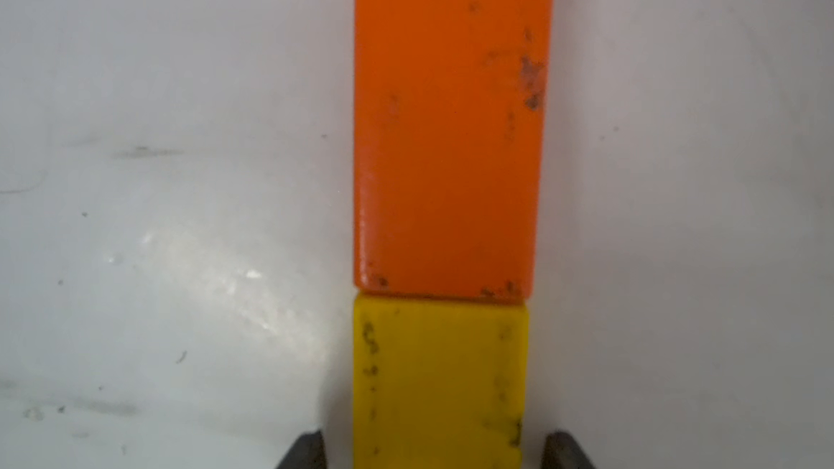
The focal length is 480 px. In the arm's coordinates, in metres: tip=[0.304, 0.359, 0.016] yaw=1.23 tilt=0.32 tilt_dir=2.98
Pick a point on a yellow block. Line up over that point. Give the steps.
Yellow block: at (439, 355)
Where the gripper would land: (432, 467)
Error right in the picture ~ 0.001 m
Error up in the picture ~ 0.029 m
Picture right, in the arm's axes = (cos(yaw), sin(yaw)) = (cos(1.23), sin(1.23)) = (0.334, 0.942)
Picture up, in the arm's axes = (-sin(yaw), cos(yaw)) = (-0.942, 0.334)
Move = error right * picture right + error up * picture up = 0.001 * (0.334, 0.942) + 0.029 * (-0.942, 0.334) = (-0.027, 0.011) m
Target = tip + move = (0.304, 0.359) + (-0.027, 0.011) = (0.277, 0.370) m
Distance to move = sqrt((-0.027)**2 + 0.011**2) = 0.029 m
Lined up already (within 0.02 m)? 0.029 >= 0.02, so no
